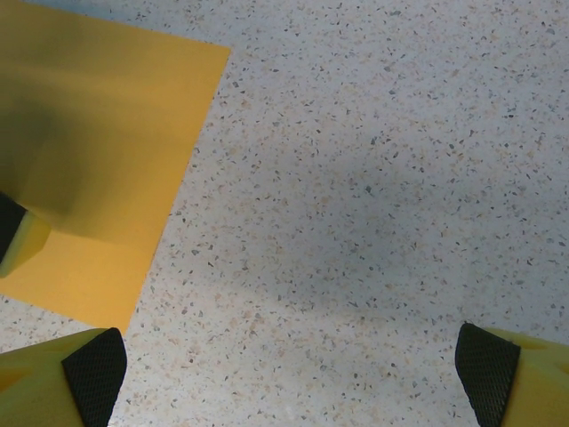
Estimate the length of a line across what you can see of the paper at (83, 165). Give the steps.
Real span ≈ 20.0 cm
Opposite edges: (51, 309), (115, 23)
Span in pixels = √((115 - 51)² + (309 - 23)²) = 293 px
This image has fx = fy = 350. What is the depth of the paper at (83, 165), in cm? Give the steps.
Distance from the camera = focal length × real span / span in pixels = 350 × 20.0 / 293 = 23.9 cm
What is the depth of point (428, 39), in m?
0.232
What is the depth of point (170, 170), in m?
0.221
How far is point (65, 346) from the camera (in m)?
0.079
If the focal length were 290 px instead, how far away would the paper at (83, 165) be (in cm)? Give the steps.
Distance from the camera = focal length × real span / span in pixels = 290 × 20.0 / 293 = 19.8 cm
